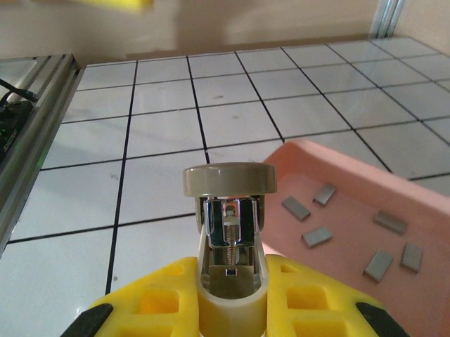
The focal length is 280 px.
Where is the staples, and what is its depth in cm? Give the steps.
Location: (316, 235)
Endpoints: (305, 241), (329, 231)
Apparent span = sqrt((329 - 305)^2 + (241 - 231)^2) = 26 px
True span: about 2.4 cm
Distance = focal length * true span / apparent span = 280 * 2.4 / 26 = 25.8 cm
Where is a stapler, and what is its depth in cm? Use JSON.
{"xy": [228, 210], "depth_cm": 7.8}
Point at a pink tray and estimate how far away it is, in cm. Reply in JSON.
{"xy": [309, 151], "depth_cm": 28.6}
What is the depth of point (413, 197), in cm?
24.1
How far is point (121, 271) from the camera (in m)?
0.234
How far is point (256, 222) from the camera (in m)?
0.080
